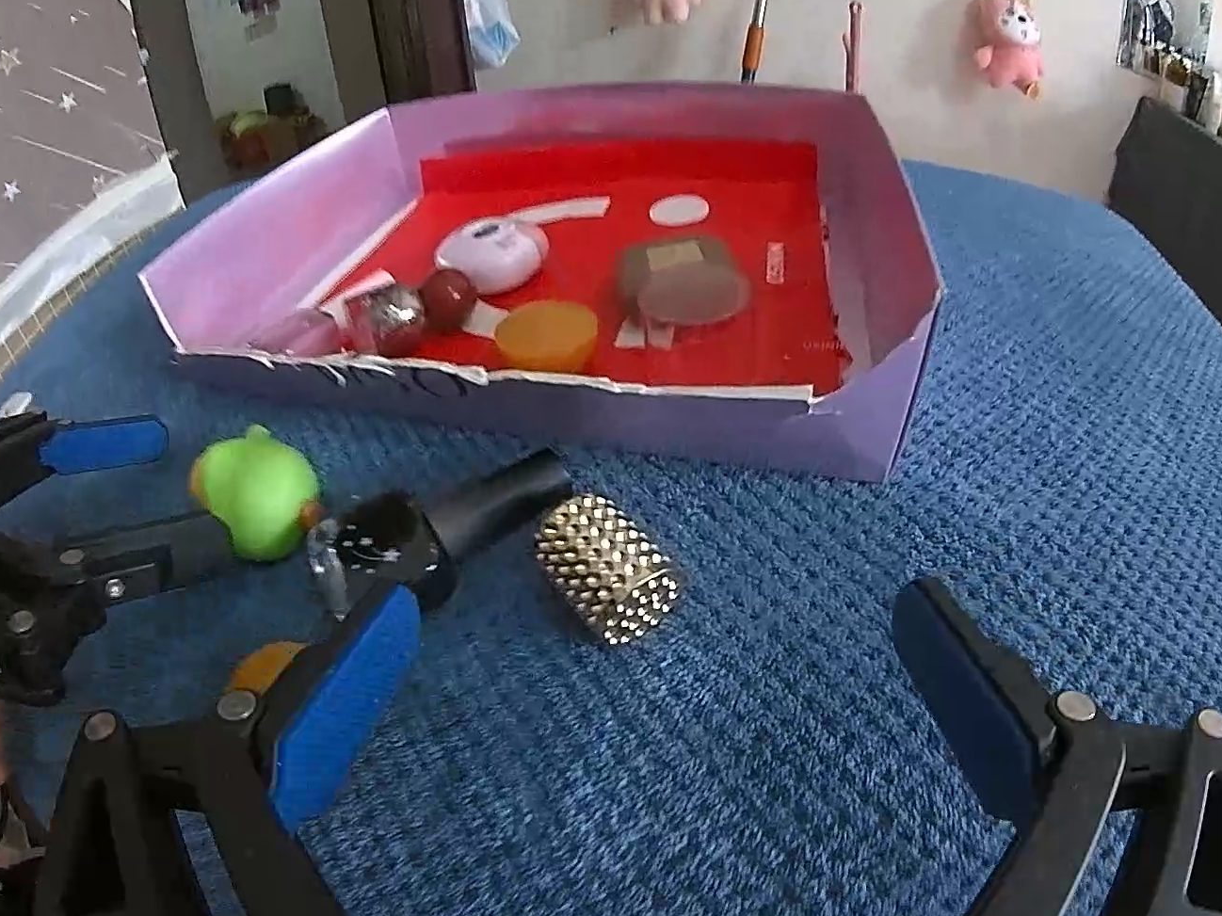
Would the gold studded cylinder at pixel (608,582) need a longer hook than the orange disc to pull it in to the camera? -> No.
If a background remover erased everything farther away than the nearer of the brown compact and the gold studded cylinder at pixel (608,582), would the brown compact be erased? -> Yes.
